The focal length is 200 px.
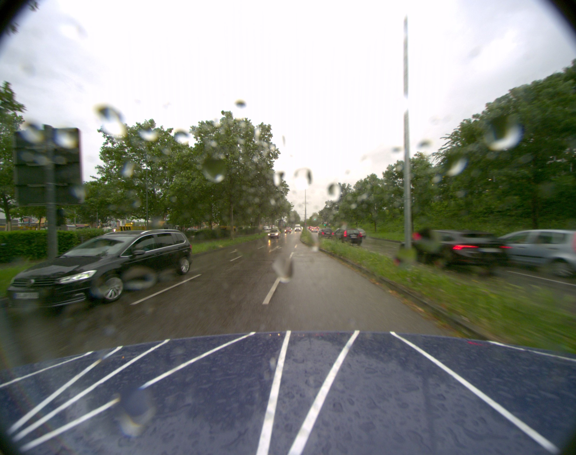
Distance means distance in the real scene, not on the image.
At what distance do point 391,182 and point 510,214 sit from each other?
1203 cm

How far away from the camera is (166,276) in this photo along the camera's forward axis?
6.40 metres

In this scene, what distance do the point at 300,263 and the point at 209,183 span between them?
13.7 m

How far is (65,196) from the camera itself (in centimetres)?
706

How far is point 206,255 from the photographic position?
13.9 metres

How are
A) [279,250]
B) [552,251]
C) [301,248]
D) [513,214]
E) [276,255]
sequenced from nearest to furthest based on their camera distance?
[552,251] → [276,255] → [279,250] → [301,248] → [513,214]

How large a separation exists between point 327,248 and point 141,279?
9.24 meters

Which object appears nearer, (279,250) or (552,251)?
(552,251)

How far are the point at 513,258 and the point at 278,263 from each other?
305 inches

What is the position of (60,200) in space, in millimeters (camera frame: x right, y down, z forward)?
(-8012, -1039, 7096)

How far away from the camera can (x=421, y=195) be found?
24.5m

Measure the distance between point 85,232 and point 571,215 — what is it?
30818mm

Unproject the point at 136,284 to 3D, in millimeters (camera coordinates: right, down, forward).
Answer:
(-3926, 1418, 5215)

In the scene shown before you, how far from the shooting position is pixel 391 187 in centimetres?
2561

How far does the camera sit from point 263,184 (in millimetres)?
24351

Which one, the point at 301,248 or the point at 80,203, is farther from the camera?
the point at 301,248

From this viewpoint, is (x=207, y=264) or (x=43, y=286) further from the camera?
(x=207, y=264)

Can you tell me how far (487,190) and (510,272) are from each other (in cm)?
1184

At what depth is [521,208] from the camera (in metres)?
21.3

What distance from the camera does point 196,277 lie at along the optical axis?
7.46 meters

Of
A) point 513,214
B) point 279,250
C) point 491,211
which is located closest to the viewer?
point 279,250

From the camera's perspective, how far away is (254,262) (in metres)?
10.4

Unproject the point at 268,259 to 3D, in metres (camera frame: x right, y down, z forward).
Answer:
(-1.14, 1.61, 10.95)
